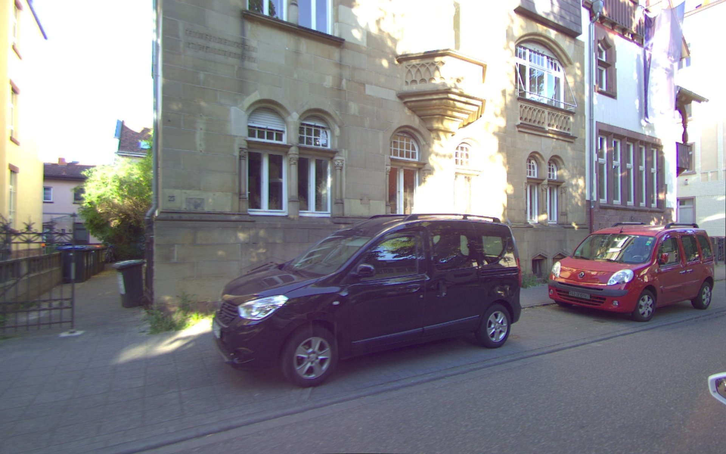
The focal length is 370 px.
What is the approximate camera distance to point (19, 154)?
1642 centimetres

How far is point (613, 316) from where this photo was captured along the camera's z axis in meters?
7.29

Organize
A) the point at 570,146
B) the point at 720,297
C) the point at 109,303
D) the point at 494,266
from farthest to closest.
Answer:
the point at 570,146 > the point at 720,297 > the point at 109,303 > the point at 494,266

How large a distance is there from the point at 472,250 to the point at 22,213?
67.7 ft

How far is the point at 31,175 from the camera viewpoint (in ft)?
59.6

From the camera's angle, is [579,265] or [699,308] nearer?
[579,265]

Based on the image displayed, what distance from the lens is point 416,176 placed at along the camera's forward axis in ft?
30.2

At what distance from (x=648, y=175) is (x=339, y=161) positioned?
49.5 ft

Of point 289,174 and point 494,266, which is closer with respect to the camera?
point 494,266

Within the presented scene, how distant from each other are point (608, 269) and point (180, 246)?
7.83m

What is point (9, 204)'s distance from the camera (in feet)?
51.0

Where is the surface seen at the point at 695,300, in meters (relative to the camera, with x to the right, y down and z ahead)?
(7.44, 1.53, 8.40)

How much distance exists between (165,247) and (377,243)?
12.4 feet

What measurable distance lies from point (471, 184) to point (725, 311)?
19.7 ft

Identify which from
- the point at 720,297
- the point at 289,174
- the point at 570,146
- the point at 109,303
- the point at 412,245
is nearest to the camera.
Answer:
the point at 412,245

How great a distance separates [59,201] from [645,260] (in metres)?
42.7

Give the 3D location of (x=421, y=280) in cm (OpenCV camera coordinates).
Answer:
(69, 60, 463)

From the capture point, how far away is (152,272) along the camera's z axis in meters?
5.97

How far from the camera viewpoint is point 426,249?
183 inches

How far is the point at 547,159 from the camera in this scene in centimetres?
1210

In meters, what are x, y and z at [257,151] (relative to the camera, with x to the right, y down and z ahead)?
(-2.12, -1.46, 7.27)

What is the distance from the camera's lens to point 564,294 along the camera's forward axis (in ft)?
25.3

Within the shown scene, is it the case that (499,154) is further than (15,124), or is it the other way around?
(15,124)
